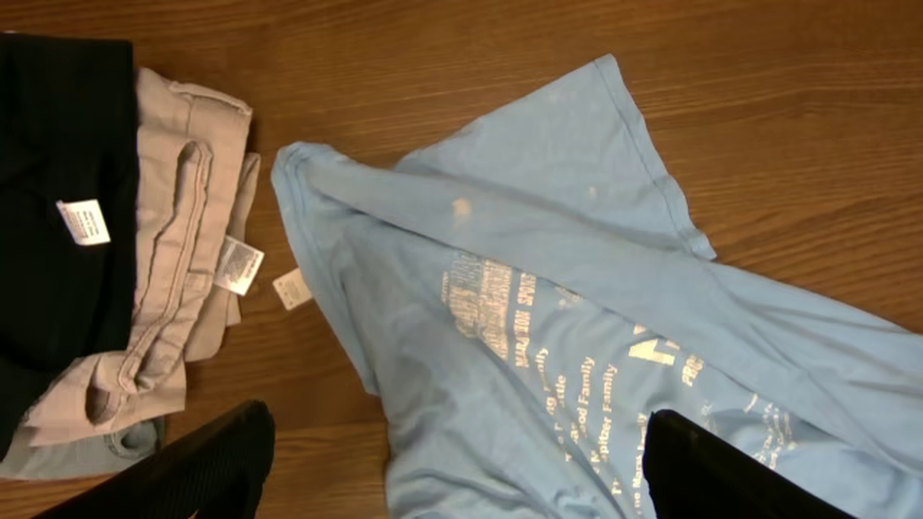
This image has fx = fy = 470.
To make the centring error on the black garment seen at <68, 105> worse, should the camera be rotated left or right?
right
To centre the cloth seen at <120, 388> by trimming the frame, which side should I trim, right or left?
right
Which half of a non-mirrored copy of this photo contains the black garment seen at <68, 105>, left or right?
left
